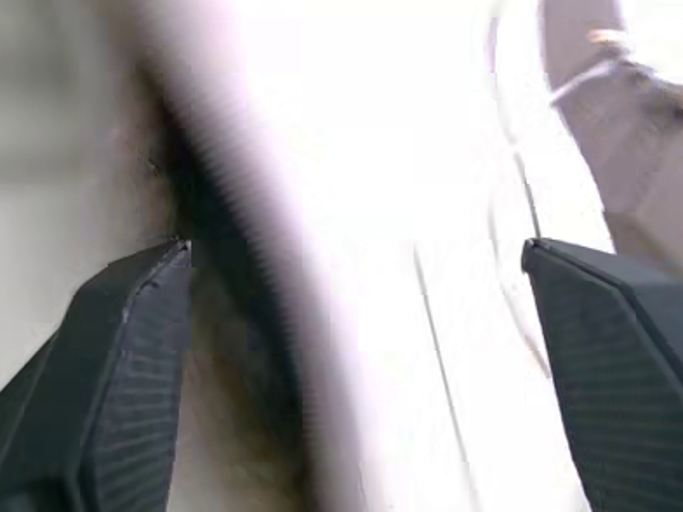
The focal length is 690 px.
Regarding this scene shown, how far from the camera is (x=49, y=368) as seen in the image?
6.7 centimetres

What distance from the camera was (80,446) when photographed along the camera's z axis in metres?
0.060

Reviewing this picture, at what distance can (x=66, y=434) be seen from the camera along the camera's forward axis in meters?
0.061

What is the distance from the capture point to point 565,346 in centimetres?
9.3

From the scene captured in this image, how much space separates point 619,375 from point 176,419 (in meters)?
0.054

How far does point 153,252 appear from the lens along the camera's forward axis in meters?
0.092

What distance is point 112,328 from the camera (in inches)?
2.79

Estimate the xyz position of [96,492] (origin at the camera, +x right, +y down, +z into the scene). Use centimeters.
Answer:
(-2.2, 2.1, 6.1)

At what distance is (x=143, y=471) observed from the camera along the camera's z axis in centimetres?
7.4

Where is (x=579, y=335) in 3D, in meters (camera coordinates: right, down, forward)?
(0.030, 0.010, 0.088)

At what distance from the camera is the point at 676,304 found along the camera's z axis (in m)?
0.078

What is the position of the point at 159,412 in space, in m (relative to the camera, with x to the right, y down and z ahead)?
(-0.021, 0.018, 0.080)

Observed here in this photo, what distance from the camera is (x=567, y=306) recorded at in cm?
9.2
